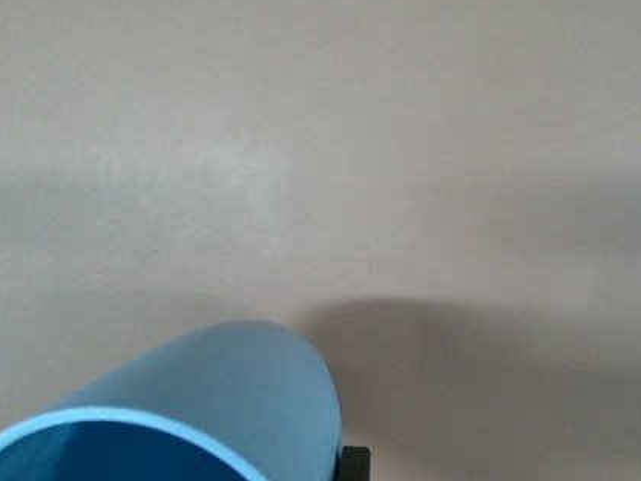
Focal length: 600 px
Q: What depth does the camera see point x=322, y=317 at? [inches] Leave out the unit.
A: 10.0
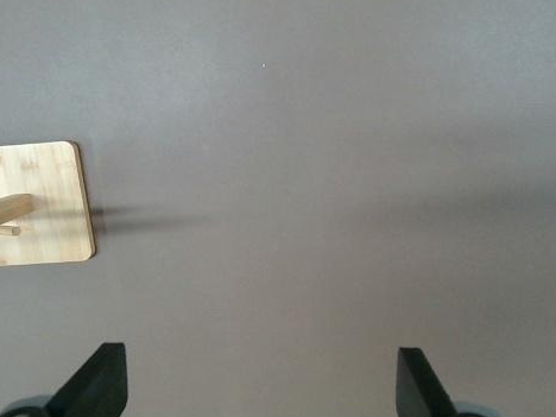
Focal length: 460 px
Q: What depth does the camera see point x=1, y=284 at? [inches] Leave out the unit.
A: 25.3
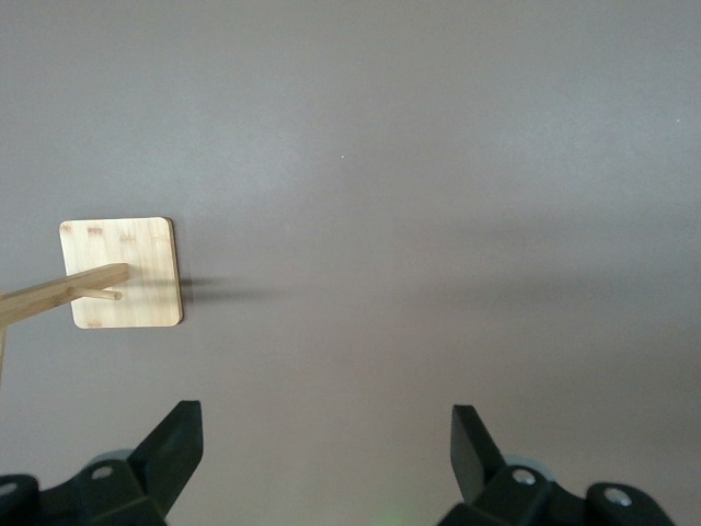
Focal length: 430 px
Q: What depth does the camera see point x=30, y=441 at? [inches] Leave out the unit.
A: 26.3
